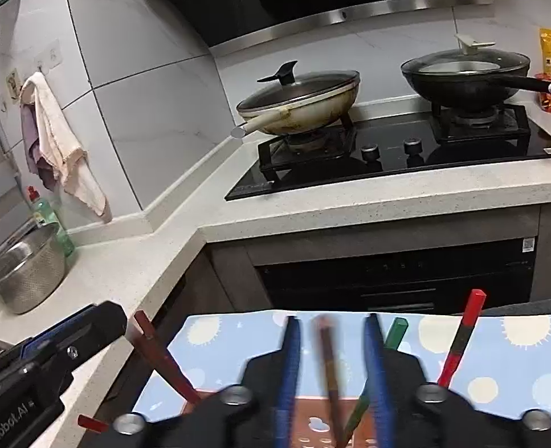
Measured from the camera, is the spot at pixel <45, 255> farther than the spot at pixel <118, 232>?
No
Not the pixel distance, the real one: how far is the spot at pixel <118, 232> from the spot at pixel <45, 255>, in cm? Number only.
19.9
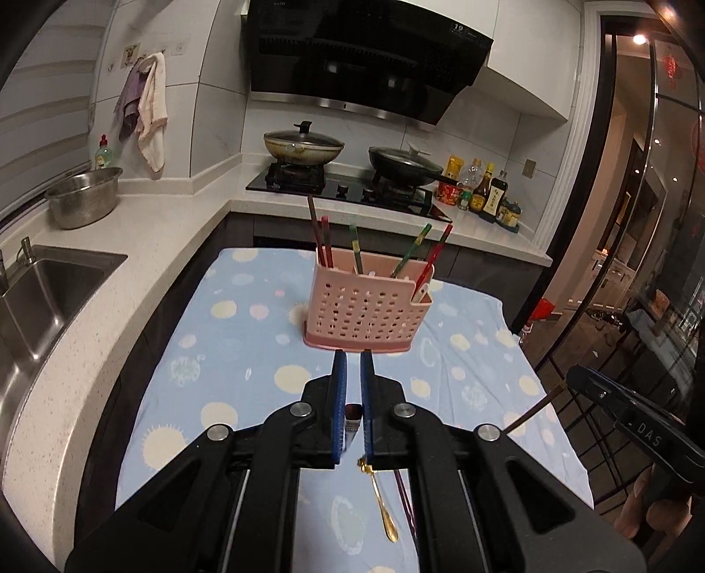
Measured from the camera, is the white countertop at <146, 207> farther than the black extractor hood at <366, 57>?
No
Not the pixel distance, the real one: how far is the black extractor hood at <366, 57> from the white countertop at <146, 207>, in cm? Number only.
94.8
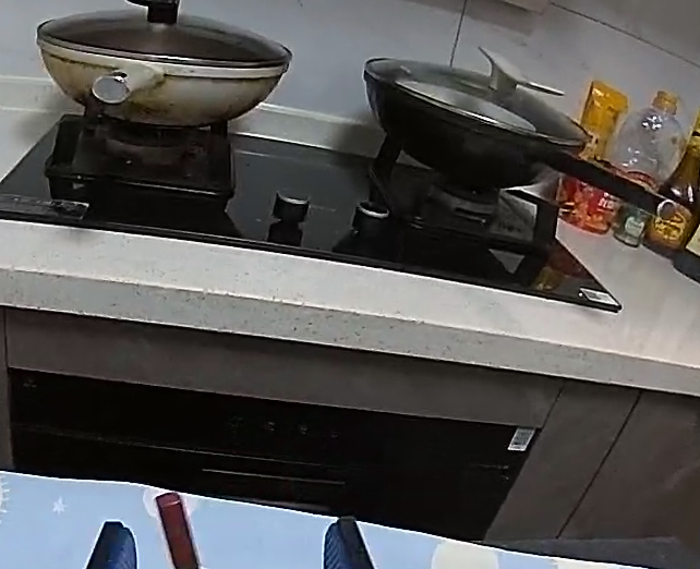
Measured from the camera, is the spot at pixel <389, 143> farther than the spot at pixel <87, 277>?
Yes
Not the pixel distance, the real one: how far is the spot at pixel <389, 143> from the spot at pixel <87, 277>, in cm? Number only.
57.1
